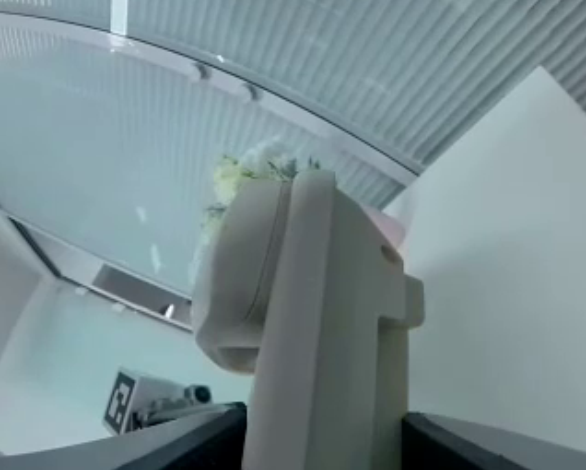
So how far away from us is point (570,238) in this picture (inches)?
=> 6.2
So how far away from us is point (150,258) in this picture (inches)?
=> 41.8
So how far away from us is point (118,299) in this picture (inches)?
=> 76.4
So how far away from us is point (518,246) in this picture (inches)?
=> 8.1
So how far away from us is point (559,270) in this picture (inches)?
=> 6.2
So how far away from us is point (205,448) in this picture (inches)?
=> 2.6
